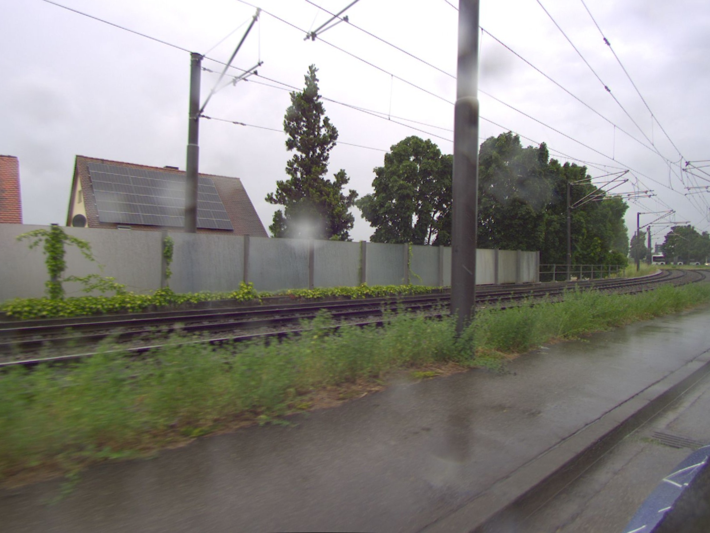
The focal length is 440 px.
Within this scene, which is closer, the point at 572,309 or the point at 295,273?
the point at 572,309

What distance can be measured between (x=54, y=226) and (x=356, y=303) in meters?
8.96

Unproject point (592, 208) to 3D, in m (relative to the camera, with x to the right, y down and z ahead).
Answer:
(22.12, -5.18, 42.97)

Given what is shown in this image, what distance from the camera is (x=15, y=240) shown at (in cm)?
903

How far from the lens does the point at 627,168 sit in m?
31.2

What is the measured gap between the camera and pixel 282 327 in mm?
9158

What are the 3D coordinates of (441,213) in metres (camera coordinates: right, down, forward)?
(4.44, -2.63, 23.22)

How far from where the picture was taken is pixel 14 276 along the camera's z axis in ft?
29.8

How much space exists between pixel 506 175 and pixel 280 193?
13.8 meters

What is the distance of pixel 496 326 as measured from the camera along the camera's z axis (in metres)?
6.84

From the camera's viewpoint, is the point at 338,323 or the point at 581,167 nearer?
the point at 338,323

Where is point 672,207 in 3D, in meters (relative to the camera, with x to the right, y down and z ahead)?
(37.41, -6.76, 54.89)

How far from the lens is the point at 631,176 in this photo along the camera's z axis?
31.8 m

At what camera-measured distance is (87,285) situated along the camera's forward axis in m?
10.1

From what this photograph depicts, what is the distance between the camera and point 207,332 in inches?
332

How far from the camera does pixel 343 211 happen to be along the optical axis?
82.8 feet

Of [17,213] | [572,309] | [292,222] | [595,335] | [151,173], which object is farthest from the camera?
[151,173]

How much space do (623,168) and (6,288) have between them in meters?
34.9

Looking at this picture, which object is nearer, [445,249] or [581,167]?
[445,249]

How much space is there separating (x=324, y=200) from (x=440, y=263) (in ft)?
29.3

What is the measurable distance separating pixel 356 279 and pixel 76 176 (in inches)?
837

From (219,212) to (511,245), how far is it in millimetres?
18595

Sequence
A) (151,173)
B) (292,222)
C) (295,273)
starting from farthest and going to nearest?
1. (151,173)
2. (292,222)
3. (295,273)
